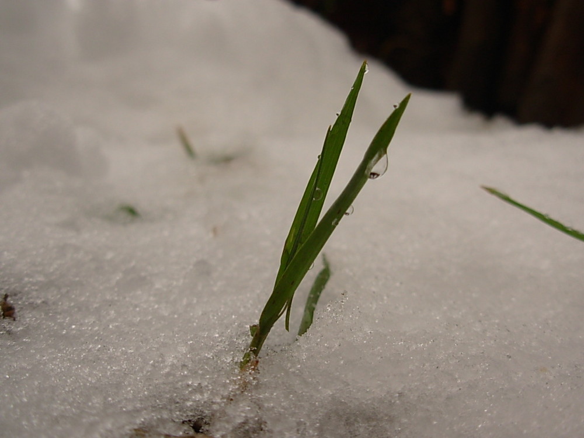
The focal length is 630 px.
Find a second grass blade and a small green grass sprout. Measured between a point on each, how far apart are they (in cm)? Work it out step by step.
Second grass blade: at (318, 183), depth ≈ 12.0 cm
Small green grass sprout: at (312, 209), depth ≈ 12.1 cm
Difference across the image ≈ 0.5 cm
Depth difference = 12.1 − 12.0 = 0.1 cm
Straight-line distance = √(difference across the image² + depth difference²) = √(0.5² + 0.1²) = 0.5 cm
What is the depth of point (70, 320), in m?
0.130
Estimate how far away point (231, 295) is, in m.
0.139
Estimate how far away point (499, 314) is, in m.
0.134
